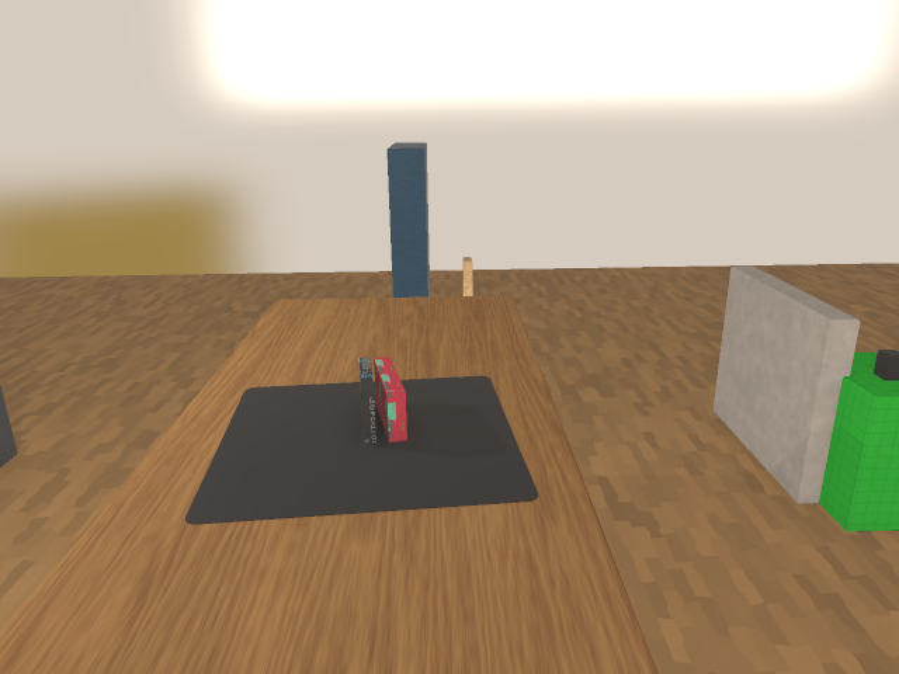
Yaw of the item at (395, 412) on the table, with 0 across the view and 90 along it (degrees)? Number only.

76

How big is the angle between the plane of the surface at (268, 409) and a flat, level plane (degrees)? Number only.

0

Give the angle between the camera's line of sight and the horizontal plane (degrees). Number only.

19

